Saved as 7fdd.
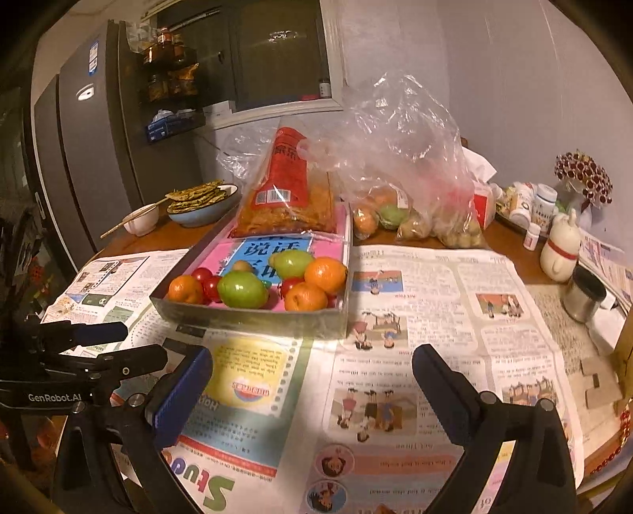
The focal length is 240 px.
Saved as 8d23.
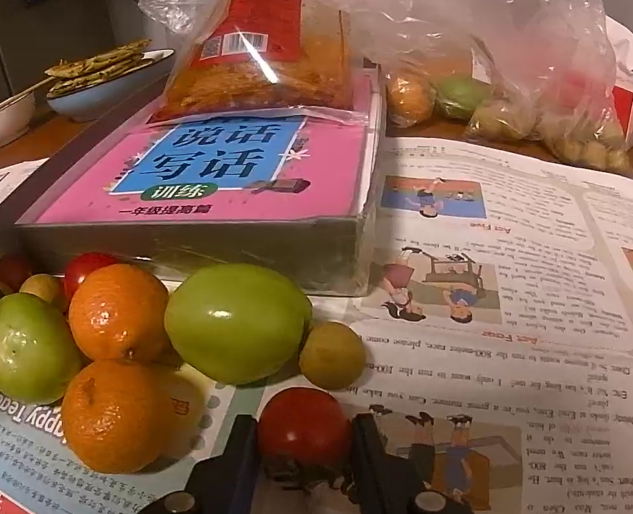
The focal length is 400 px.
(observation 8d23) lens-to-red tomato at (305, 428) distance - 10.2 cm
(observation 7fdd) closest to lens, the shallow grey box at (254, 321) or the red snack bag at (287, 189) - The shallow grey box
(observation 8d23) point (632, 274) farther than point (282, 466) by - 7.7 cm
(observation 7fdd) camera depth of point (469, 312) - 22.8 cm
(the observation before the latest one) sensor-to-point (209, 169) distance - 131.0 cm
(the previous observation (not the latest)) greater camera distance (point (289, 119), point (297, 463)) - Point (289, 119)
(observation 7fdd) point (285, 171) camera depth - 37.2 cm
